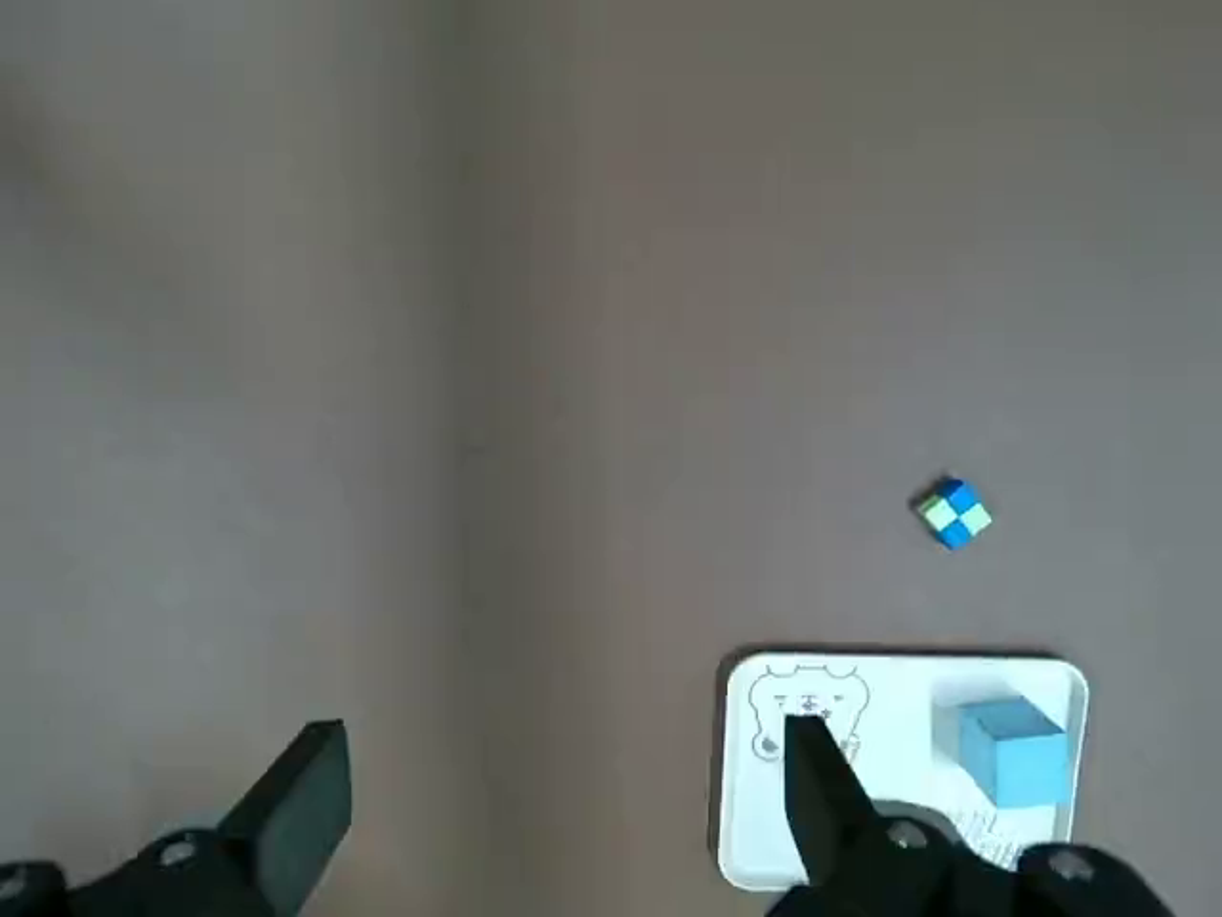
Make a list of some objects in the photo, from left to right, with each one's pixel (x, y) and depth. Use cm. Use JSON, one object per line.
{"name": "white tray", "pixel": [890, 715], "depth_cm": 63.3}
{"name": "blue white checkered cube", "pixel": [953, 511], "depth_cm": 58.9}
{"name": "blue cube", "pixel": [1018, 757], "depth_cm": 57.3}

